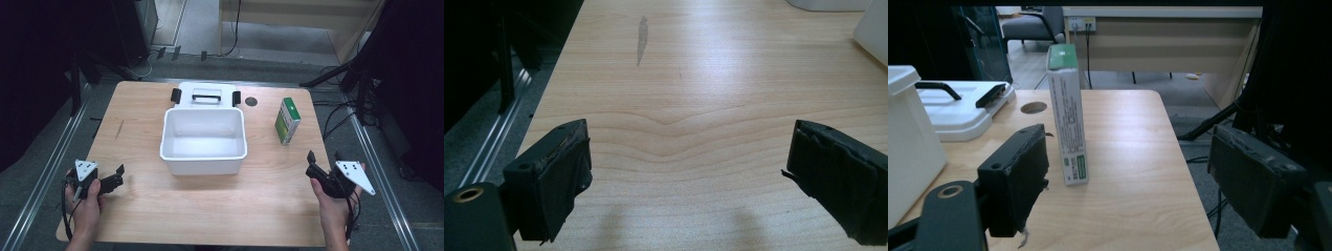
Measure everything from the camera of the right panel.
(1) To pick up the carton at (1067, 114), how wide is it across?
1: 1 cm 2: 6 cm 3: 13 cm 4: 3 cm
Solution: 4
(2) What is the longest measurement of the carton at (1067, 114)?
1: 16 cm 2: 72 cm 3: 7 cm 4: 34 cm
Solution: 1
